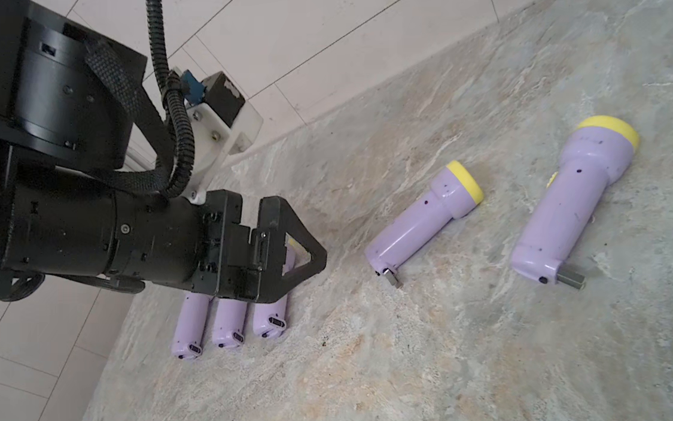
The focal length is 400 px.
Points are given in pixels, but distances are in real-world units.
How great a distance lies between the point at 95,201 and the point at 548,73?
1.404 ft

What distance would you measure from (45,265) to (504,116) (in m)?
0.420

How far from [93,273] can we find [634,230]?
36.6 cm

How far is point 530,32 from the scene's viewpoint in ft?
1.620

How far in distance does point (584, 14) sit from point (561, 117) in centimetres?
13.0

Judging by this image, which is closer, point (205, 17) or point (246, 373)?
point (246, 373)

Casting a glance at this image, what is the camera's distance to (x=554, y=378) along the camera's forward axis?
27.1cm

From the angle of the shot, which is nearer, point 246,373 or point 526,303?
point 526,303

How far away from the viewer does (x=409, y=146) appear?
51.1cm

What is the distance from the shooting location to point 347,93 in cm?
68.1

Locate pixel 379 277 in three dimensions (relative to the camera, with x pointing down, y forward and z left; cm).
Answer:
(6.9, 42.1, -4.5)

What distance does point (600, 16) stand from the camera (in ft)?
1.454

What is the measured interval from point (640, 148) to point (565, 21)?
19.3 centimetres

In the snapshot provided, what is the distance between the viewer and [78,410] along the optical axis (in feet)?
2.346

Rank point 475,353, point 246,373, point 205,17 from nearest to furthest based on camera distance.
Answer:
point 475,353 → point 246,373 → point 205,17

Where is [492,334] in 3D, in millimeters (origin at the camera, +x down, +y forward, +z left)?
(95, 315, -125)

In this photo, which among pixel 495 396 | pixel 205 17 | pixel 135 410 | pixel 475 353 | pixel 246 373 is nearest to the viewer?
pixel 495 396

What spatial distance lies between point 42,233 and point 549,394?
32.3cm

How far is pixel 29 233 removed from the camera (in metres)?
0.199

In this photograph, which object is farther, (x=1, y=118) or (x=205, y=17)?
(x=205, y=17)

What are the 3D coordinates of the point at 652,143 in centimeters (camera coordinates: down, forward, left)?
(-4.5, 33.2, -24.6)

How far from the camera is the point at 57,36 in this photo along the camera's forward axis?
0.601ft

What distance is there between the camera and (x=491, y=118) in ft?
1.489
